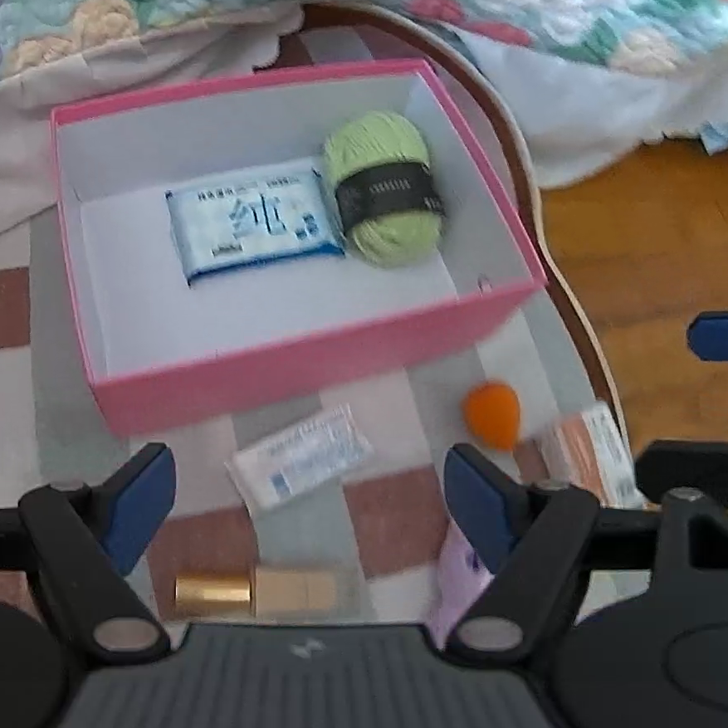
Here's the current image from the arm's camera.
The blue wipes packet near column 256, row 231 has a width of 11.9 cm.
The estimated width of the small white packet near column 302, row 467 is 4.4 cm.
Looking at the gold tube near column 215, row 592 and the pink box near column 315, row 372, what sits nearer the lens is the gold tube.
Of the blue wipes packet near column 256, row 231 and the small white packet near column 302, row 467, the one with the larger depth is the blue wipes packet.
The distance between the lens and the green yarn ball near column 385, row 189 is 43.2 cm.
